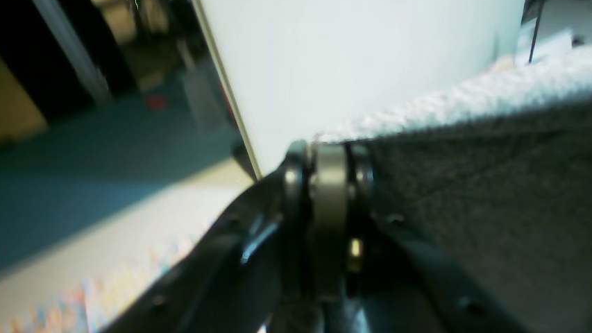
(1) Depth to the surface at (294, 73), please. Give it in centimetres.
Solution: 68
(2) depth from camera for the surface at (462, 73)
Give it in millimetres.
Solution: 901
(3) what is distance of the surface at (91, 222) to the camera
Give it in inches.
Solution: 33
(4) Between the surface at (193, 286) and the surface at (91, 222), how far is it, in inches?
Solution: 35
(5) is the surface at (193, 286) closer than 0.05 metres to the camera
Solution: no
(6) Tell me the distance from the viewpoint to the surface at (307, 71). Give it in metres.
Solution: 0.69
